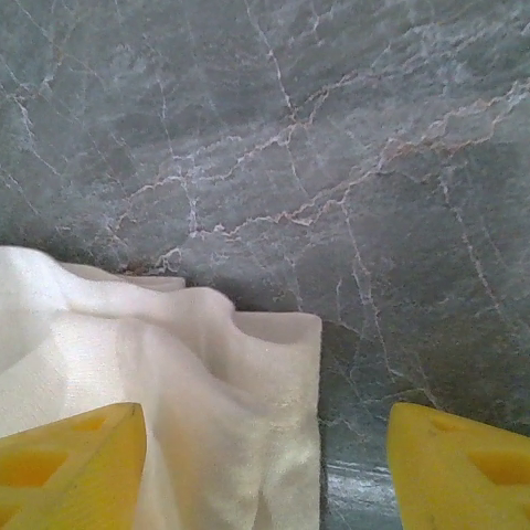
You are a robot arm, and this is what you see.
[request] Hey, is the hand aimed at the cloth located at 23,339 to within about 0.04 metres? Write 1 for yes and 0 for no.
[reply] 0
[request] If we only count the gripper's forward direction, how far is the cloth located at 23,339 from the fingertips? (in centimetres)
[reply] 3.8 centimetres
